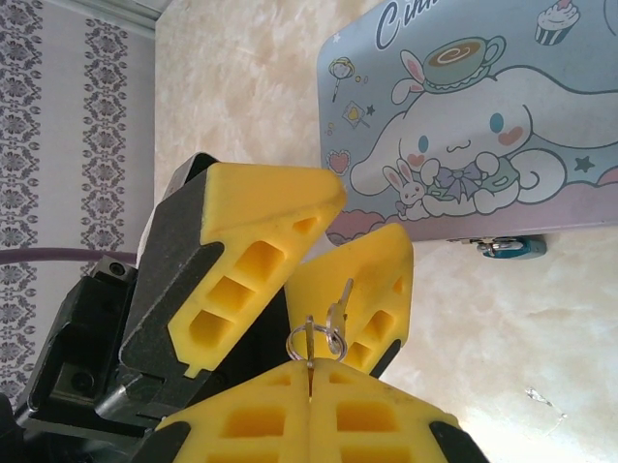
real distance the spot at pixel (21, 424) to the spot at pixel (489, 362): 228 mm.
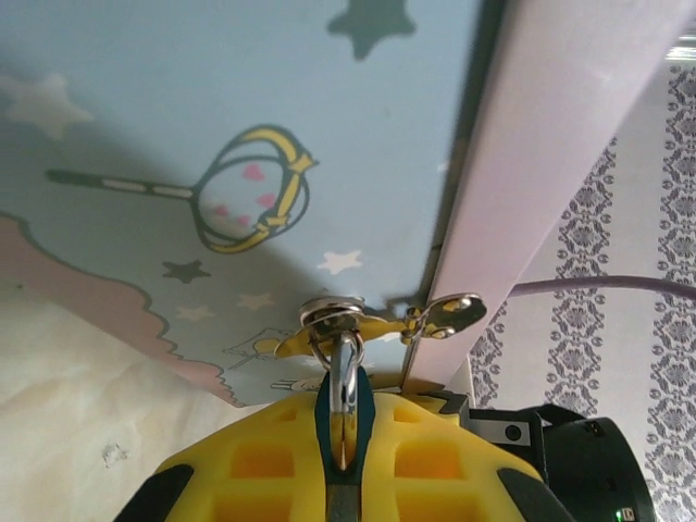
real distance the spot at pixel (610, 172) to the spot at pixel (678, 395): 326 mm.
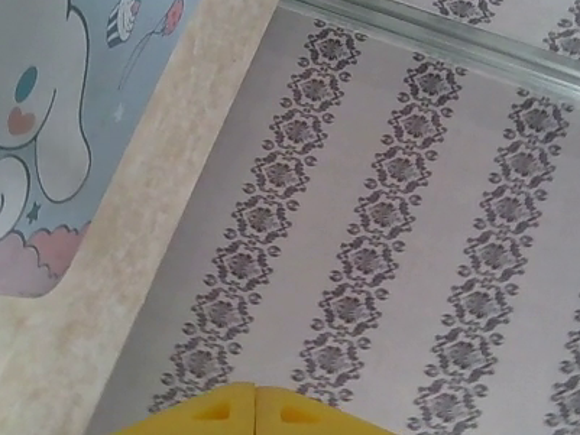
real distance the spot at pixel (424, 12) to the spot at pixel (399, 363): 422 mm.
